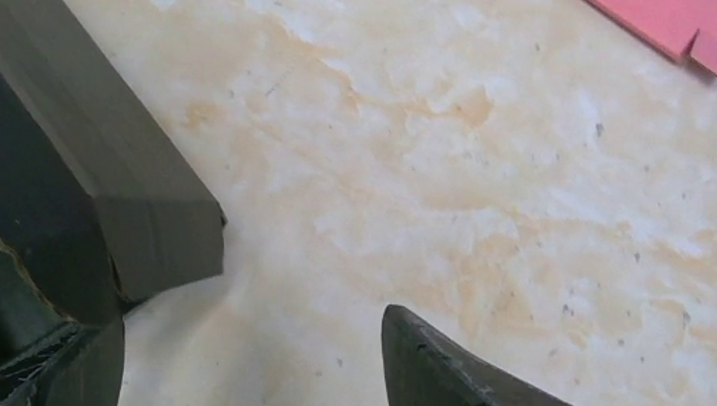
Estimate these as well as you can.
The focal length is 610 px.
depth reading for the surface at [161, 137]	205 millimeters
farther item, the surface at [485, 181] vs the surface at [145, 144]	the surface at [485, 181]
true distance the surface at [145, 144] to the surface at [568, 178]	174 millimeters
